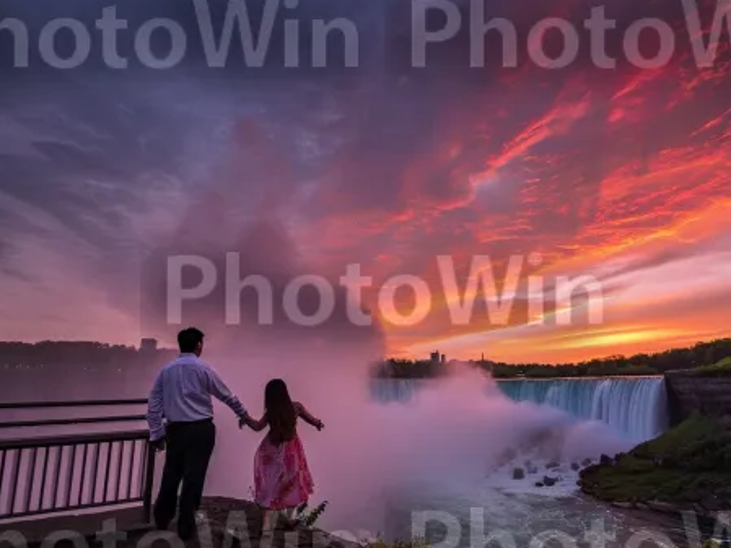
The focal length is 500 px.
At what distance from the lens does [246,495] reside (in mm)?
44591

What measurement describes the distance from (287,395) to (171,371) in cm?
202

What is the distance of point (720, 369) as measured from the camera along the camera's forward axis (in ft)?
112

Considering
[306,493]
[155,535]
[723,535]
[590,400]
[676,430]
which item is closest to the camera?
[155,535]

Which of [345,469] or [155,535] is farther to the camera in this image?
[345,469]

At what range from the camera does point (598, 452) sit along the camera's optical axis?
38.7 metres

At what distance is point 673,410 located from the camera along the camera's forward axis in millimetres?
36428

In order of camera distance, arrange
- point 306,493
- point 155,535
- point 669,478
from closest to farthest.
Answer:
point 155,535
point 306,493
point 669,478

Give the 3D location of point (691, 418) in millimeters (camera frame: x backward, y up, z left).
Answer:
(-33819, -10238, -22787)

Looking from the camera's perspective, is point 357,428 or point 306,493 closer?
point 306,493

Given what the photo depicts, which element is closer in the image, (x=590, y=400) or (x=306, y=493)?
(x=306, y=493)

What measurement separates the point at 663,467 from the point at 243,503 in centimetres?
2949

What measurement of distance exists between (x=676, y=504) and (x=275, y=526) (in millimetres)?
26459

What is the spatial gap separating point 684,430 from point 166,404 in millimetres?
36921

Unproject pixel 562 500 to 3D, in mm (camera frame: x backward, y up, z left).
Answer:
(-29691, -13929, -12057)

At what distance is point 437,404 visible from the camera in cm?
6090

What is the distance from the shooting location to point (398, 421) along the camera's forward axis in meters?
59.5

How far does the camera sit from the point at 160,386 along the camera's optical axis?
22.8ft

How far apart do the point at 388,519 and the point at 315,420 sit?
2424 cm

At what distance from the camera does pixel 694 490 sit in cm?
2662

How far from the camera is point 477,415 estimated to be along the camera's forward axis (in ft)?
180

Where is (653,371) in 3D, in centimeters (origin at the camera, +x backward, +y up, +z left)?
(-6612, -1348, -3919)

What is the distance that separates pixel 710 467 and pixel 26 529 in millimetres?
33349
